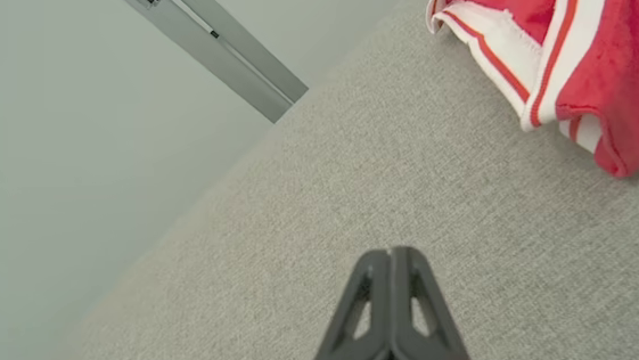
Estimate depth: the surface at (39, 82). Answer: 71.3 centimetres.
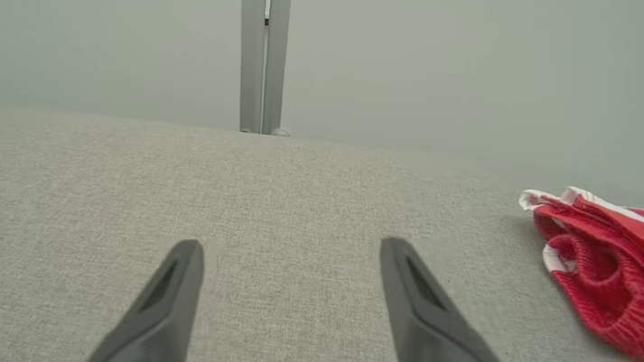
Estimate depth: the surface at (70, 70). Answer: 70.2 centimetres.
